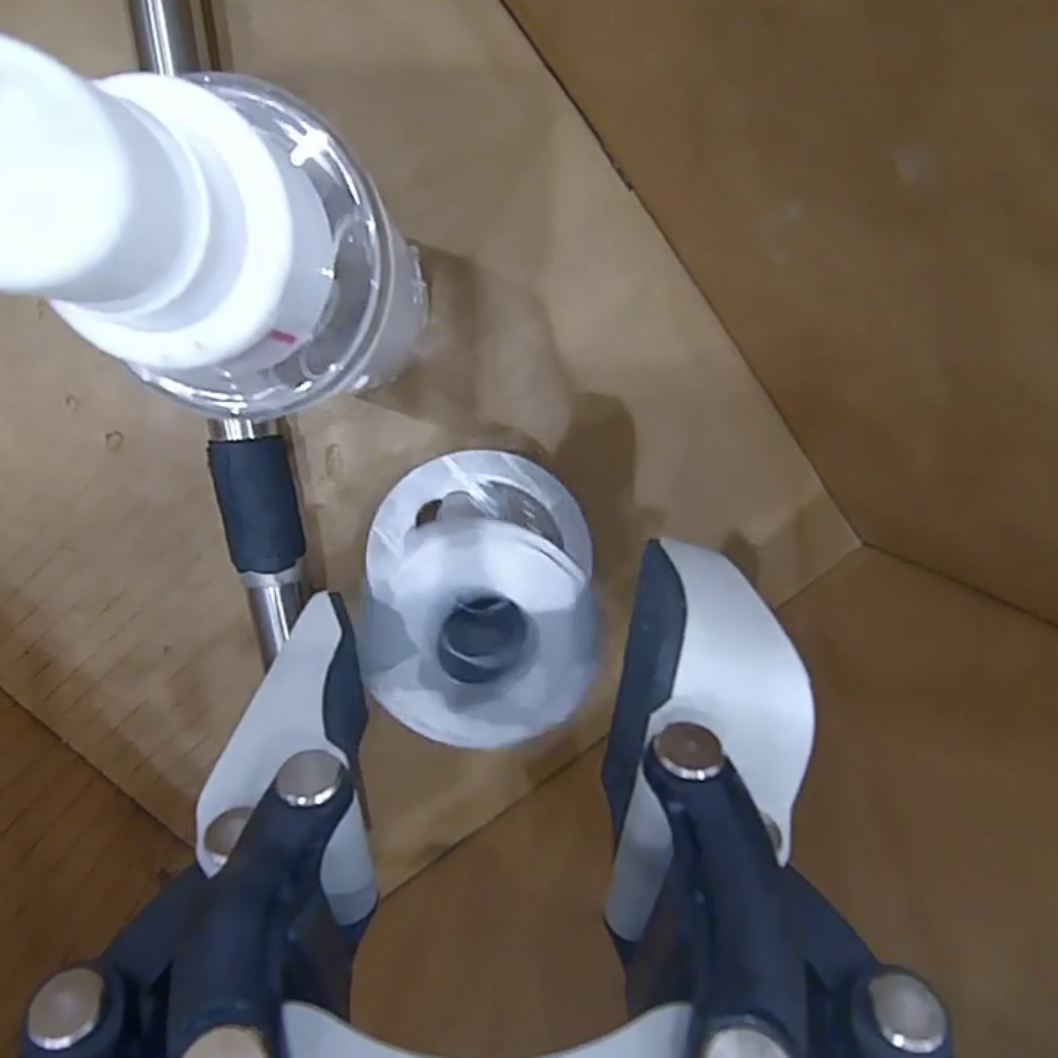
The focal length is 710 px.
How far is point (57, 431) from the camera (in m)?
0.18
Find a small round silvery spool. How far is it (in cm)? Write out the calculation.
Position in the image: (482, 649)
Endpoints: (480, 450), (480, 747)
Span in pixels = 747 - 450 = 297 px
Real span ~ 6.5 cm
Distance from the camera = focal length * real span / span in pixels = 710 * 6.5 / 297 = 15.5 cm
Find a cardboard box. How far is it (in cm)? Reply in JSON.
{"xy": [921, 234], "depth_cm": 9.1}
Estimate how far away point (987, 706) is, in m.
0.14
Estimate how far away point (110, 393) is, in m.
0.18
